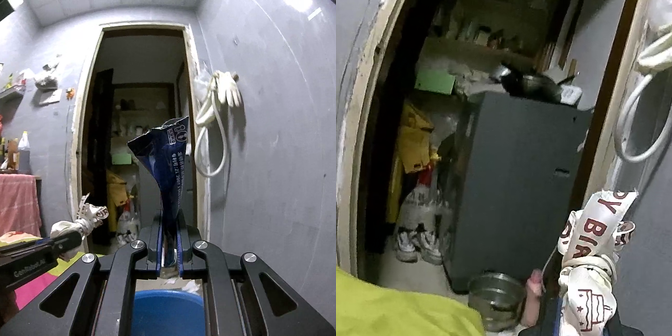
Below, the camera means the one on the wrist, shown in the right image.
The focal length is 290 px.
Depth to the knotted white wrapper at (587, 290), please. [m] 0.093
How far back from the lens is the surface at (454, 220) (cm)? 119.8
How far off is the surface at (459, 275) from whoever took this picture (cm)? 113.7
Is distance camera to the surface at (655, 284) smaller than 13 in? nope
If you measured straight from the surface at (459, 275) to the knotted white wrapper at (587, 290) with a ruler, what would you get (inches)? 44.8
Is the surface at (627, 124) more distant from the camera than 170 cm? nope
